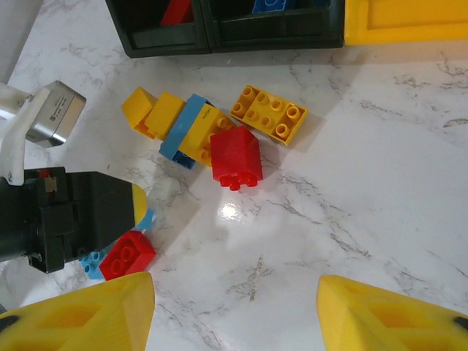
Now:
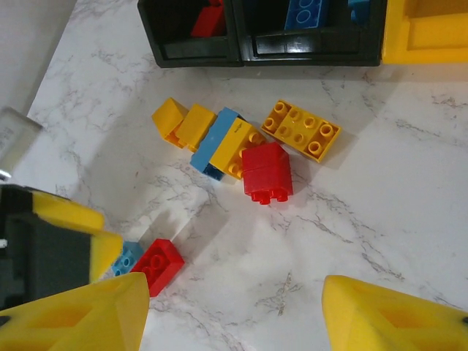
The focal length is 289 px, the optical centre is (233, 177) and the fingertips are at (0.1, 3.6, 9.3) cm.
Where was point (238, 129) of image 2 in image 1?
[206, 114]
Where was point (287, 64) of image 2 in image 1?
[254, 49]
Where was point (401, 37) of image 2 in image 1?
[361, 17]
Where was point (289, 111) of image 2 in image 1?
[257, 95]
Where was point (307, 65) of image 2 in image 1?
[273, 49]
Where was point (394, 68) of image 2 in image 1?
[358, 50]
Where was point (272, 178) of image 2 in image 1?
[241, 162]
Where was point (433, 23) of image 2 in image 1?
[390, 2]
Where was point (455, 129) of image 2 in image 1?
[416, 108]
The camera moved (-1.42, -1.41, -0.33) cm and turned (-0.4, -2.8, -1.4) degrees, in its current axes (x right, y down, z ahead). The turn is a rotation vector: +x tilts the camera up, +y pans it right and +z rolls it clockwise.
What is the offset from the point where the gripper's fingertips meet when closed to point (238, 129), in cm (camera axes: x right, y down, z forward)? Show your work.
In image 1: (206, 114)
Lens distortion: small
Without the rotation = (206, 114) rotated by (0.4, 2.8, 1.4) degrees = (222, 112)
Disparity in y = 112 - 129 = -17 px
Pixels from centre = 112 - 177 = -65 px
Depth = (focal length · move down - pixels from centre · move ahead) / disparity = (289 · (-1.41) - (-65) · (-0.33)) / (-17) = (-407.49 - 21.45) / (-17) = -428.94 / (-17) = 25.2 cm
Right of the camera = (x - centre x) · depth / focal length = (238 - 233) · 25.2 / 289 = 0.4 cm
Down from the camera = (y - centre y) · depth / focal length = (129 - 177) · 25.2 / 289 = -4.2 cm
Offset = (right, down, depth) - fingertips = (0.4, -4.2, 25.2) - (0.1, 3.6, 9.3) = (0.3, -7.8, 15.9) cm
Would the fingertips close on that exact spot? no
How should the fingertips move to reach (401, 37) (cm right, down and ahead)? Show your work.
In image 1: (361, 17)
Lens distortion: small
Without the rotation = (361, 17) rotated by (0.4, 2.8, 1.4) degrees = (383, 14)
Disparity in y = 14 - 37 = -23 px
Pixels from centre = 14 - 177 = -163 px
Depth = (focal length · move down - pixels from centre · move ahead) / disparity = (289 · (-1.41) - (-163) · (-0.33)) / (-23) = (-407.49 - 53.79) / (-23) = -461.28 / (-23) = 20.1 cm
Right of the camera = (x - centre x) · depth / focal length = (401 - 233) · 20.1 / 289 = 11.7 cm
Down from the camera = (y - centre y) · depth / focal length = (37 - 177) · 20.1 / 289 = -9.7 cm
Offset = (right, down, depth) - fingertips = (11.7, -9.7, 20.1) - (0.1, 3.6, 9.3) = (11.6, -13.3, 10.8) cm
Would the fingertips close on that exact spot? no
